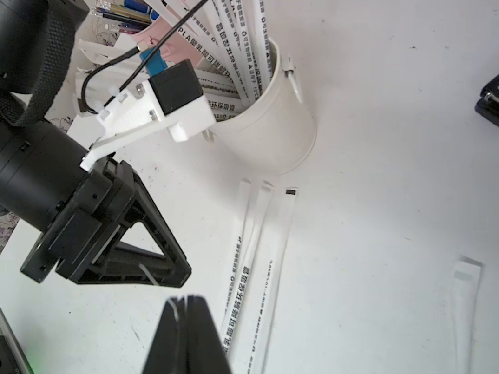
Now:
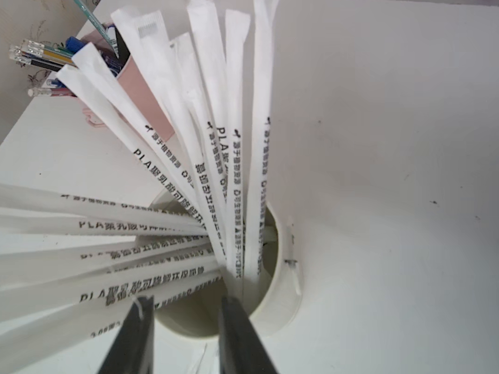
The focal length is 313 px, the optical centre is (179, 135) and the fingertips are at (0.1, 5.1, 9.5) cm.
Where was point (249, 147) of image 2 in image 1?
out of view
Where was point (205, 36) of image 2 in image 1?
out of view
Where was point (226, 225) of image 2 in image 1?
[243, 65]
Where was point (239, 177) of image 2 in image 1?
[243, 20]
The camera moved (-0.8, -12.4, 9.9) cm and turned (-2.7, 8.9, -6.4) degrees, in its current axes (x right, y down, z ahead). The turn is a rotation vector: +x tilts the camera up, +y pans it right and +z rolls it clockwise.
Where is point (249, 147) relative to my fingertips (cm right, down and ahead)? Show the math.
Match in image 1: out of view, so can't triangulate
Depth ≈ 18.0 cm
Right of the camera = (x − centre x) × depth / focal length = (249 − 179) × 18.0 / 313 = 4.0 cm
Down from the camera = (y − centre y) × depth / focal length = (147 − 135) × 18.0 / 313 = 0.7 cm
From the fingertips = (right, down, depth) − fingertips = (4.0, 0.7, 18.0) − (0.1, 5.1, 9.5) = (3.9, -4.4, 8.5) cm
Between the fingers? no
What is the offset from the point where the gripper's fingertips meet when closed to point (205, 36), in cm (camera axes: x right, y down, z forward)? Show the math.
Match in image 1: out of view, so can't triangulate
Depth ≈ 15.5 cm
Right of the camera ≈ 1.3 cm
Down from the camera ≈ -4.6 cm
From the fingertips = (right, down, depth) − fingertips = (1.3, -4.6, 15.5) − (0.1, 5.1, 9.5) = (1.2, -9.7, 6.0) cm
Between the fingers? no
